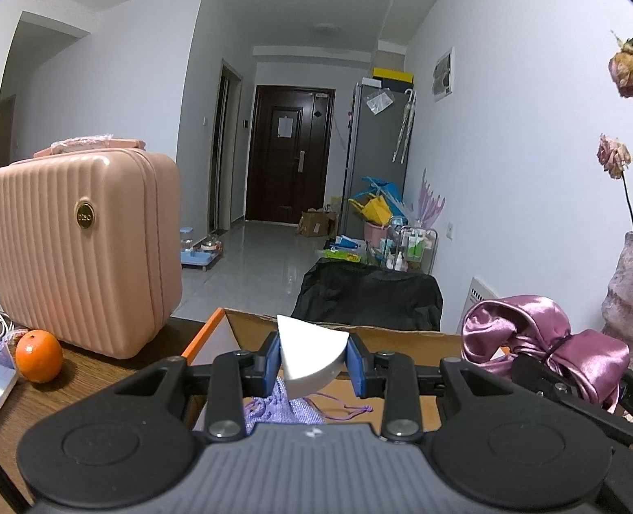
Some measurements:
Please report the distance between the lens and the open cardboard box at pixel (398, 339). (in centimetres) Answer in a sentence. The open cardboard box at pixel (398, 339) appears at a camera distance of 32.3 centimetres.
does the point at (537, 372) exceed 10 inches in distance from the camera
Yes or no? no
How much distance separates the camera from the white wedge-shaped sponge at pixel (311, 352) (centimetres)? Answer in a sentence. The white wedge-shaped sponge at pixel (311, 352) has a depth from the camera of 12.9 centimetres.
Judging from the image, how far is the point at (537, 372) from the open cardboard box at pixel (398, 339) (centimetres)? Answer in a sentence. The open cardboard box at pixel (398, 339) lies at a distance from the point at (537, 372) of about 20.4 centimetres.
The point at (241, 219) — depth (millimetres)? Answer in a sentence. Along the camera's viewing axis, the point at (241, 219) is 4715 millimetres out.
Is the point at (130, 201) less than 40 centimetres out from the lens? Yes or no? yes
